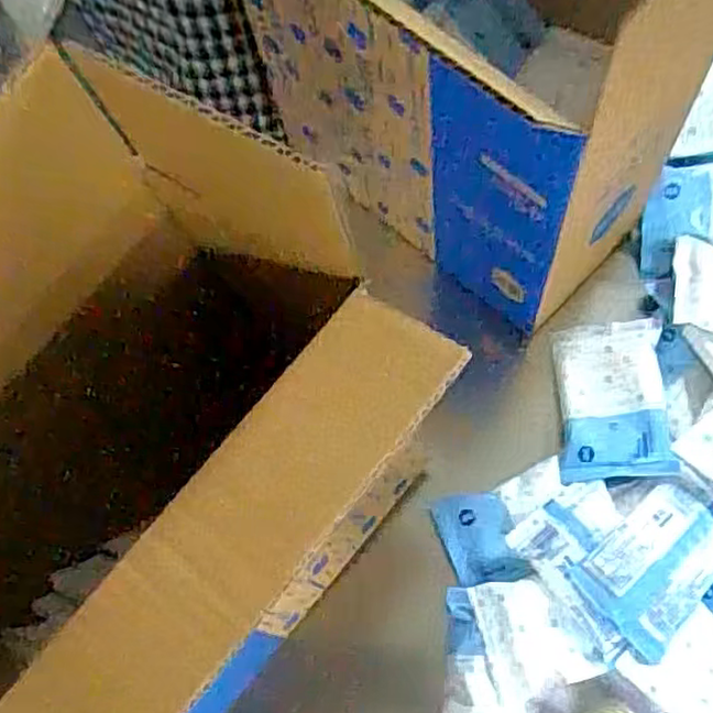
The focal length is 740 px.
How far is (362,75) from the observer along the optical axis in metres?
0.52

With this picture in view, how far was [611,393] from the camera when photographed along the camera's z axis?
0.56 metres

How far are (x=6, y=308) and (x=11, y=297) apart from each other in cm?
2.2

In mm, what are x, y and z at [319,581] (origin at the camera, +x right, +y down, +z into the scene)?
(-25, 161, 501)

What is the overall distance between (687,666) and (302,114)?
1.640 feet

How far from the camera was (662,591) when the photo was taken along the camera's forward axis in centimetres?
47.8

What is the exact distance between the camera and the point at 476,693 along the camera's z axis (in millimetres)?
480

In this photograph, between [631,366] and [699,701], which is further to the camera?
[631,366]

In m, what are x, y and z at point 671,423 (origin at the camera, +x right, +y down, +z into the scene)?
(0.242, 0.054, 0.545)

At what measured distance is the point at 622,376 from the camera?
562 millimetres

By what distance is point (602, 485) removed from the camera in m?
0.54

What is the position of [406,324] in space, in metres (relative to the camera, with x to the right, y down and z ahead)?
(0.022, -0.010, 0.310)

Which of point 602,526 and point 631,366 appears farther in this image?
point 631,366

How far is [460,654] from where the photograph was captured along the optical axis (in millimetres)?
494

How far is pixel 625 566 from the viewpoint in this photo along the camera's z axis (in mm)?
486

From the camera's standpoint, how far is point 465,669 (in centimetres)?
48.8

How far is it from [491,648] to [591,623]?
0.07 metres

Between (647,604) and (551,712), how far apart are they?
5.90 inches

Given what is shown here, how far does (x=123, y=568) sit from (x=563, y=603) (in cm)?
32.3

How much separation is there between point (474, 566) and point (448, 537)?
3.1cm

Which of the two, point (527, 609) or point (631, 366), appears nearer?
point (527, 609)
